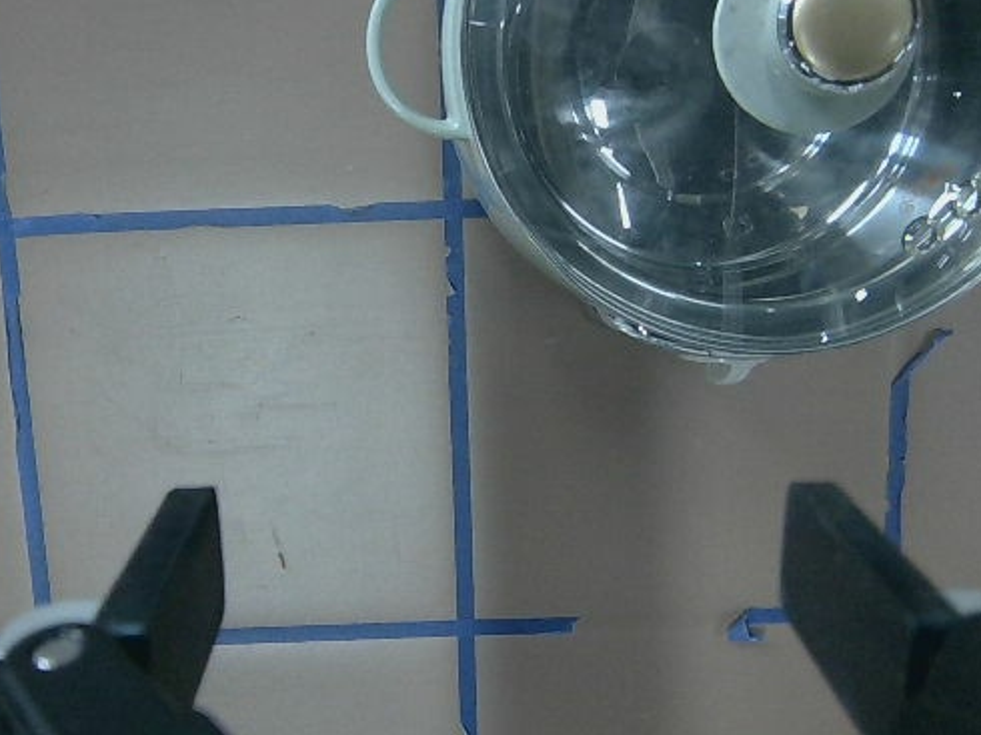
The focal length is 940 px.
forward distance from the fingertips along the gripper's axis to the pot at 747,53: 17.3 centimetres.
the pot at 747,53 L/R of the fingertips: Right.
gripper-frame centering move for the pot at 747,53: Right 8.9 centimetres, then up 8.2 centimetres.
